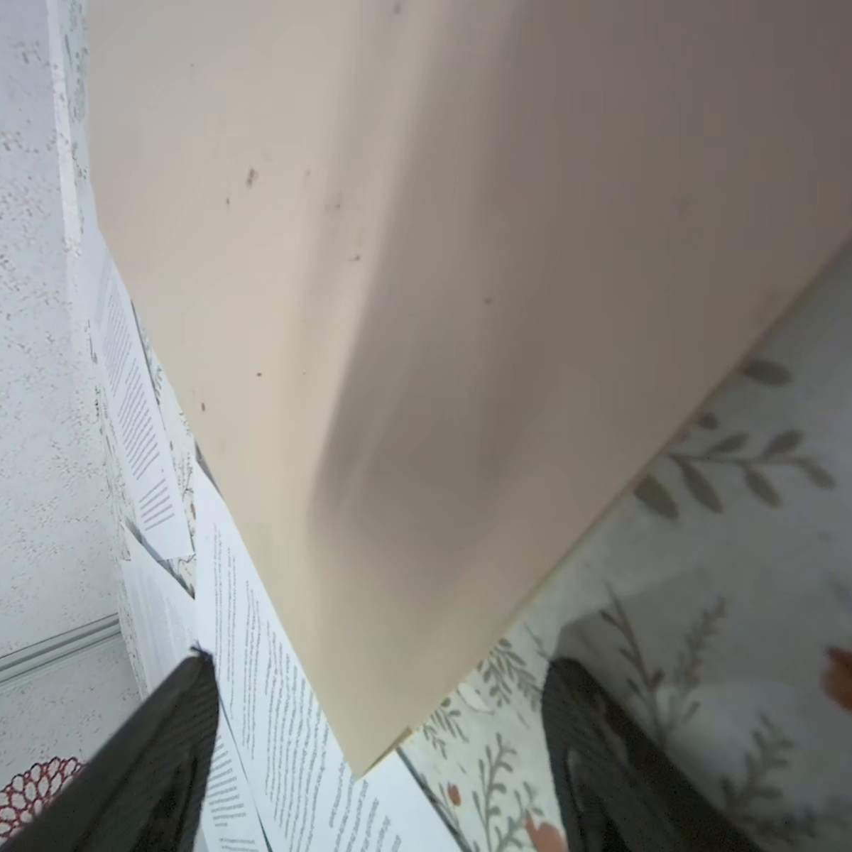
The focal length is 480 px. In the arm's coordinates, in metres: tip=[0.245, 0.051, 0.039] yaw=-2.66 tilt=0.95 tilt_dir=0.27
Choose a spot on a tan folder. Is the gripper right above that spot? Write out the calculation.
Tan folder: at (463, 228)
Spot straight below the gripper: (474, 623)
Offset right in the image ~ -0.004 m
Offset up in the image ~ 0.081 m
Image right, in the arm's axes = (cos(yaw), sin(yaw)) = (cos(-2.66), sin(-2.66)) = (-0.886, -0.463)
Image up, in the arm's axes = (-sin(yaw), cos(yaw)) = (0.463, -0.886)
Move = offset right * image right + offset up * image up = -0.004 * (-0.886, -0.463) + 0.081 * (0.463, -0.886) = (0.041, -0.070) m
Target = tip + move = (0.245, 0.051) + (0.041, -0.070) = (0.286, -0.019) m
Length of the move = sqrt(0.041**2 + (-0.070)**2) = 0.081 m
Lined up (within 0.02 m)? 0.081 >= 0.02, so no
